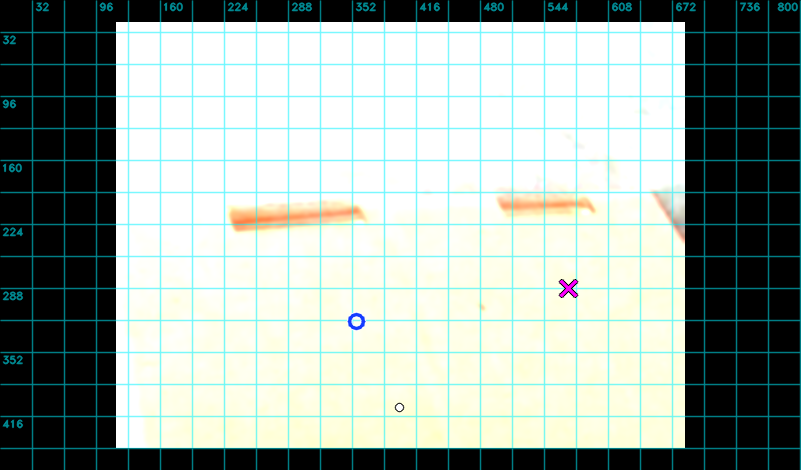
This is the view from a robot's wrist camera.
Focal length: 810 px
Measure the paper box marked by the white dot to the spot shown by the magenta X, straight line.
3.7 cm.
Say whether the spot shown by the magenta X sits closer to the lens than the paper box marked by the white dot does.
No.
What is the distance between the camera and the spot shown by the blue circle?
10.2 cm.
